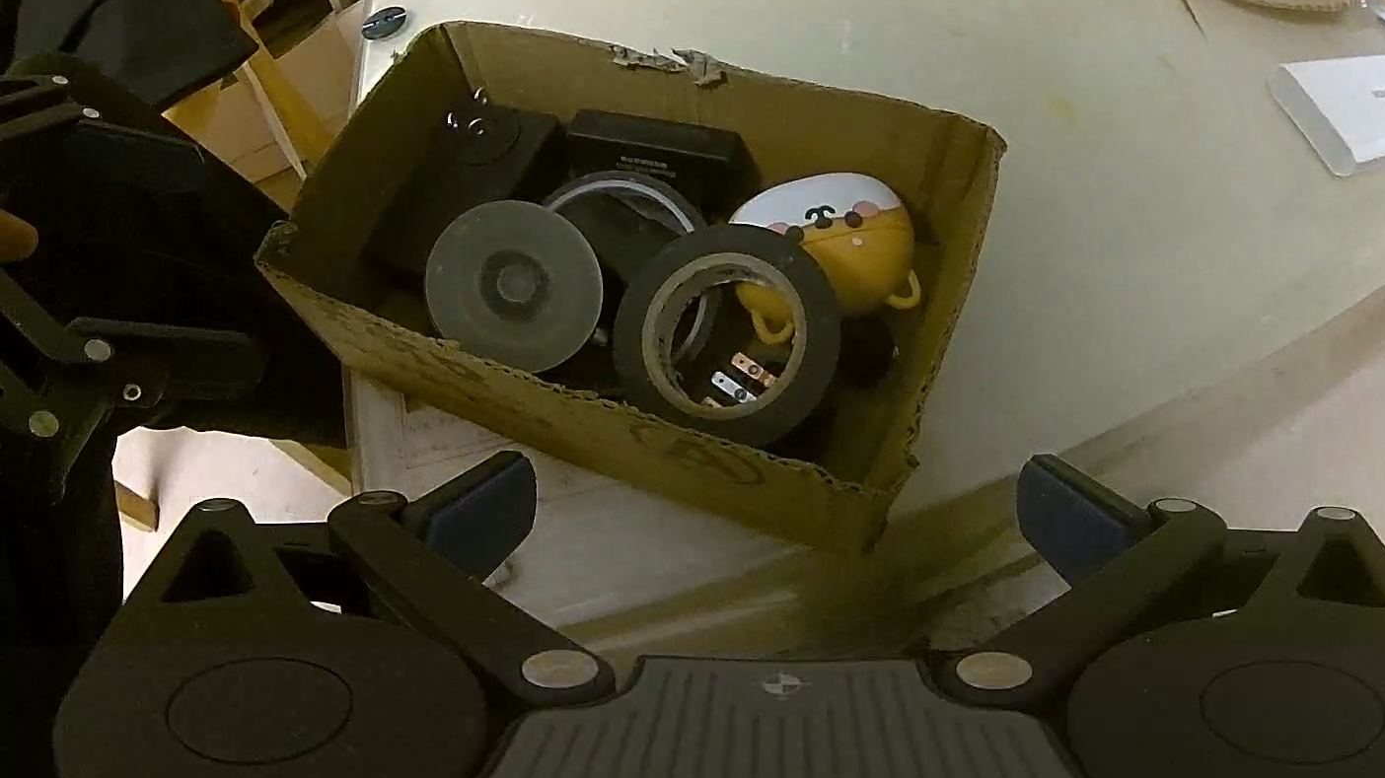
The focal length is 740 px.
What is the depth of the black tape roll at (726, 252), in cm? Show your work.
Actual size ≈ 7.1 cm
Edges: (624, 297), (837, 361)
Size in the image = sqrt((837 - 624)^2 + (361 - 297)^2) = 222 px
Distance from the camera = focal length * actual size / size in the image = 740 * 7.1 / 222 = 23.7 cm
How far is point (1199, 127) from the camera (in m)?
0.348
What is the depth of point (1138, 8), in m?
0.400
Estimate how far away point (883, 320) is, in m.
0.259
